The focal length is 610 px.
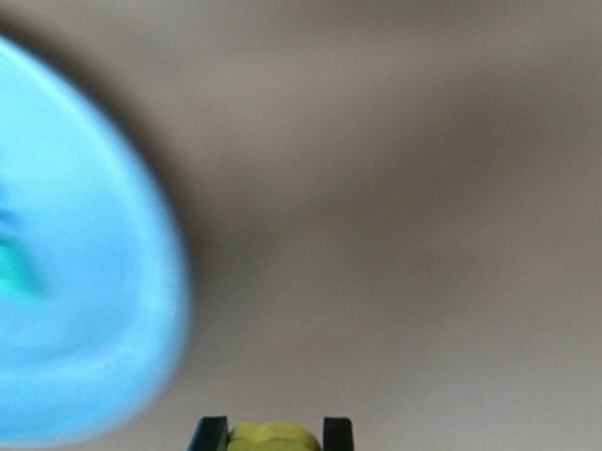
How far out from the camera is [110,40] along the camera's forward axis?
0.207 m

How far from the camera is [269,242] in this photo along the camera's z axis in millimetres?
239

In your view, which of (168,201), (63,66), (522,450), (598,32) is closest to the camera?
(598,32)

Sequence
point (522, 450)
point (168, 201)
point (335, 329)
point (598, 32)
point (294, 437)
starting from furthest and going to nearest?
point (522, 450), point (335, 329), point (168, 201), point (598, 32), point (294, 437)

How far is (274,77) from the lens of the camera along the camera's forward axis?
0.207 meters

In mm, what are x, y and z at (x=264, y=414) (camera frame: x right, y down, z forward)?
(-17, 87, 283)

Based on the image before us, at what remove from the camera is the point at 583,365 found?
9.84 inches

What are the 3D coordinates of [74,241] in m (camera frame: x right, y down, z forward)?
(-0.089, 0.006, 0.241)

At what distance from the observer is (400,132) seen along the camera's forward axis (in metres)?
0.212

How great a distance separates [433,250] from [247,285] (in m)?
0.076

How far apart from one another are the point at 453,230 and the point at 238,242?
8.3 cm

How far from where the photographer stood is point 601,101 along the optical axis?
0.652ft

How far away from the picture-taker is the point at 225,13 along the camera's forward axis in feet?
0.653

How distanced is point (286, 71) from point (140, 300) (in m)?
0.109

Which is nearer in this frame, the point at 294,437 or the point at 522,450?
the point at 294,437

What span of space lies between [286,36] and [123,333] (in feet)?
0.457

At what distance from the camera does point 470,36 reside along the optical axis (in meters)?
0.194

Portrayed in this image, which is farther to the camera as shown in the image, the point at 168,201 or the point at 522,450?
the point at 522,450

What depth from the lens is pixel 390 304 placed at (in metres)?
0.246

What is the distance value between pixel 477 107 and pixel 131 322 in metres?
0.159

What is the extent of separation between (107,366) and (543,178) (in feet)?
0.630

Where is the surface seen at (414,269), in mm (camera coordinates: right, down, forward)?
(44, 17, 237)

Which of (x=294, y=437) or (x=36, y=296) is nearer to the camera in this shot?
(x=294, y=437)
